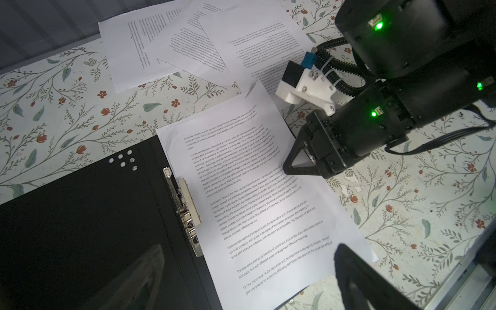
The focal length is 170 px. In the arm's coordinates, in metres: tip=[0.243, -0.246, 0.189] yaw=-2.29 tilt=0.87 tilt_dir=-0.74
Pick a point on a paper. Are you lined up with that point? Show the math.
Paper: at (276, 222)
Going straight down, the gripper lands at: (243, 242)
Gap right in the image ≈ 0.051 m
Gap up in the image ≈ 0.026 m
Image right, in the arm's axes = (cos(yaw), sin(yaw)) = (cos(-2.29), sin(-2.29)) = (-0.659, -0.752)
Image up, in the arm's axes = (-sin(yaw), cos(yaw)) = (0.752, -0.659)
Move = gap right * image right + gap up * image up = 0.051 * (-0.659, -0.752) + 0.026 * (0.752, -0.659) = (-0.014, -0.055) m
New position = tip + move = (0.243, -0.246) + (-0.014, -0.055) = (0.229, -0.301) m
Length of the move = sqrt((-0.014)^2 + (-0.055)^2) = 0.057 m
Lined up (within 0.02 m)? 0.057 >= 0.02, so no
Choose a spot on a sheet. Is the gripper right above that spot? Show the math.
Sheet: at (257, 45)
Going straight down, the gripper lands at: (243, 242)
Gap right in the image ≈ 0.030 m
Gap up in the image ≈ 0.379 m
Image right, in the arm's axes = (cos(yaw), sin(yaw)) = (cos(-2.29), sin(-2.29)) = (-0.659, -0.752)
Image up, in the arm's axes = (-sin(yaw), cos(yaw)) = (0.752, -0.659)
Move = gap right * image right + gap up * image up = 0.030 * (-0.659, -0.752) + 0.379 * (0.752, -0.659) = (0.265, -0.272) m
New position = tip + move = (0.243, -0.246) + (0.265, -0.272) = (0.508, -0.518) m
Length of the move = sqrt(0.265^2 + (-0.272)^2) = 0.380 m
Lined up (within 0.02 m)? 0.380 >= 0.02, so no
